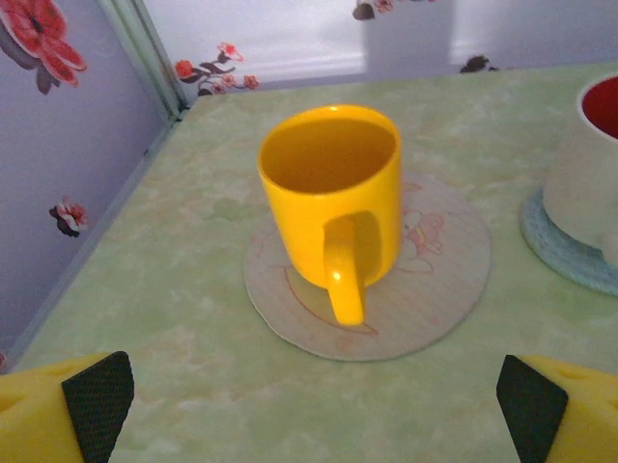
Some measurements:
the yellow ceramic mug how wide
Answer in a sentence.
Answer:
My estimate is 0.074 m.
The yellow ceramic mug — depth? Tell me briefly.
Answer:
Depth: 0.187 m.
